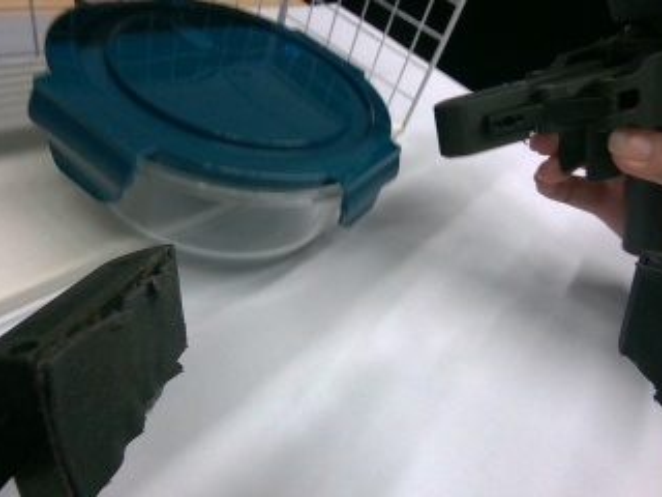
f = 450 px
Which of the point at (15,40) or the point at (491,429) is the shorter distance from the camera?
The point at (491,429).
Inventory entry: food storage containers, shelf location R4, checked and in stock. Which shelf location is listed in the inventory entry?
R4
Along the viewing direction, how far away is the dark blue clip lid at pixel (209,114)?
About 19.9 centimetres.
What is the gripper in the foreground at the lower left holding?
Nothing
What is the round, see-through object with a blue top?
A lidded food container
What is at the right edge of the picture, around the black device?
It is a person's hand, with only some fingers showing.
